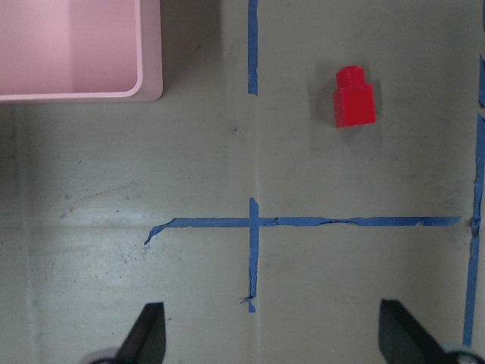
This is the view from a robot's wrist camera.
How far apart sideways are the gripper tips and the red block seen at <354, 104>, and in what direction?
Right: 3.6 inches.

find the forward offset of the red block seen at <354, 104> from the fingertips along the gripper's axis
~7.3 inches.

